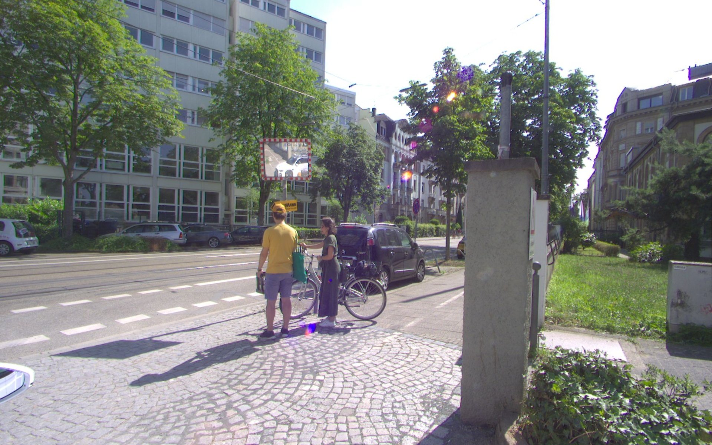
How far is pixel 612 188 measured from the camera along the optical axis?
49226 millimetres

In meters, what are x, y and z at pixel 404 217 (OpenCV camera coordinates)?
(7.69, -1.84, 57.83)

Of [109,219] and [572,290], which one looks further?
[109,219]

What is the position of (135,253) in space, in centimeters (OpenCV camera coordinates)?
(-1057, 111, 1741)

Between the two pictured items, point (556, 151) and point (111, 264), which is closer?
point (111, 264)

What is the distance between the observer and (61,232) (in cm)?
2104

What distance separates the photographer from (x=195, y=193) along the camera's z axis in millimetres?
36202

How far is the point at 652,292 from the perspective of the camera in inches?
309

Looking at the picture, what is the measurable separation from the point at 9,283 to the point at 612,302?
502 inches

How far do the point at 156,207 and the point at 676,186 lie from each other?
111ft

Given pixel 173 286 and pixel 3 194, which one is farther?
pixel 3 194

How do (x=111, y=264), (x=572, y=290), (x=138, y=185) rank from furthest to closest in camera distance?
(x=138, y=185)
(x=111, y=264)
(x=572, y=290)

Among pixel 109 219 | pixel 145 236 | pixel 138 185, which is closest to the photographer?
pixel 145 236

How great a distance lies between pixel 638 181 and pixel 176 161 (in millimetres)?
42550

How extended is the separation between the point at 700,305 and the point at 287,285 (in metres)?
5.57

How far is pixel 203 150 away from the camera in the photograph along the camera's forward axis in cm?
3245

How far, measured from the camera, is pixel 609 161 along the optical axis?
54.6 metres

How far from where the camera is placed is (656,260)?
632 inches

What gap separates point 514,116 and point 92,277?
10856mm

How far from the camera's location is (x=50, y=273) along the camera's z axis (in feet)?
32.6

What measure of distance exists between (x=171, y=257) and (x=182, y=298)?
8.64m

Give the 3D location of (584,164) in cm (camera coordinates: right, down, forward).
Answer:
(1916, -521, 3061)

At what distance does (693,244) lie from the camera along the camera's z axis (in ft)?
51.9
